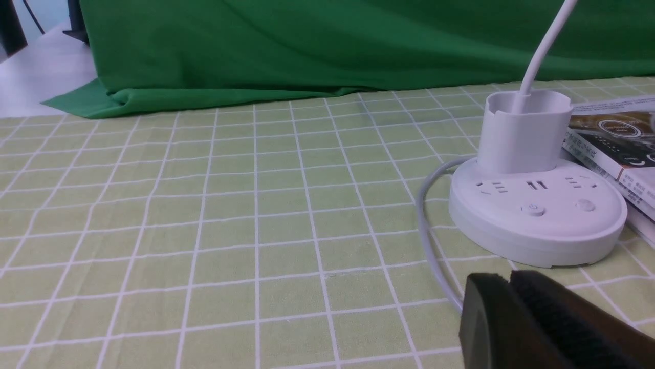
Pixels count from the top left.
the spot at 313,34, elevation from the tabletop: 8.0 centimetres.
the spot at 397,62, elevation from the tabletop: 3.9 centimetres.
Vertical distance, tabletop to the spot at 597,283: 0.0 centimetres.
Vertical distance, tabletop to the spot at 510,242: 1.6 centimetres.
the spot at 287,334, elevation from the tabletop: 0.0 centimetres.
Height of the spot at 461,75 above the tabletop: 1.6 centimetres.
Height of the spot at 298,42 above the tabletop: 7.0 centimetres.
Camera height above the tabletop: 23.8 centimetres.
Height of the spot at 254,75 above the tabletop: 2.9 centimetres.
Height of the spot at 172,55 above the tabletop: 6.2 centimetres.
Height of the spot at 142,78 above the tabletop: 3.5 centimetres.
